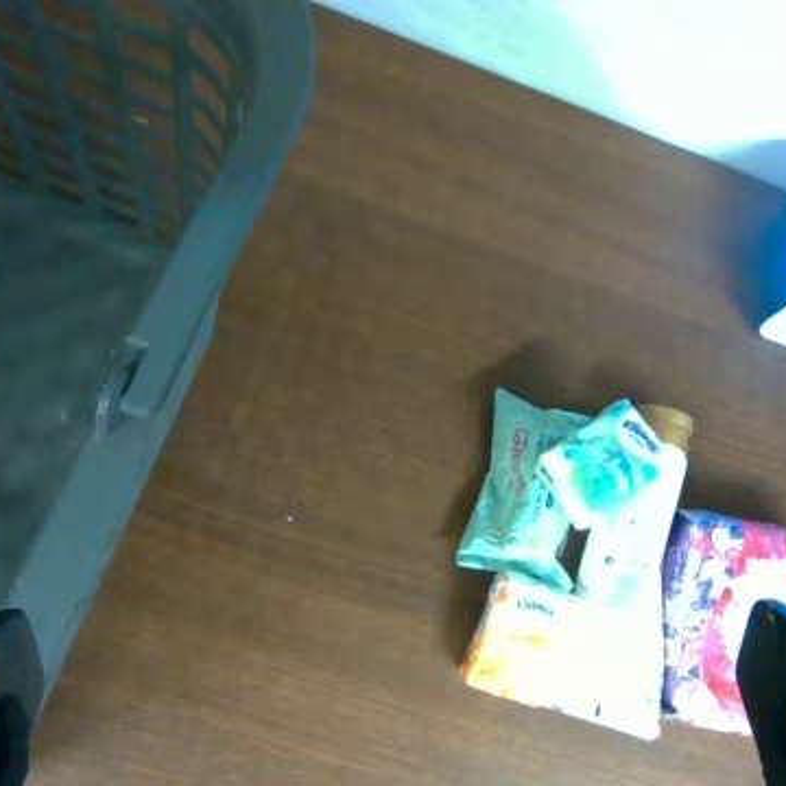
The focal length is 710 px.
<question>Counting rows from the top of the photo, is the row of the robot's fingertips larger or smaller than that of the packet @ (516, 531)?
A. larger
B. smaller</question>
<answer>A</answer>
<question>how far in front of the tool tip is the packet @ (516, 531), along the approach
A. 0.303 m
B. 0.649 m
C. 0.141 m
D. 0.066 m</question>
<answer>A</answer>
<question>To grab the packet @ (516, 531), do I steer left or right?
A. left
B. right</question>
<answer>B</answer>
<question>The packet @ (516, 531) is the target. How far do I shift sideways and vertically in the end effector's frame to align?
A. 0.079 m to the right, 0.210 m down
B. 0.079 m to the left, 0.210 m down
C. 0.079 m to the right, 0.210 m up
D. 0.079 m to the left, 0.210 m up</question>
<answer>A</answer>
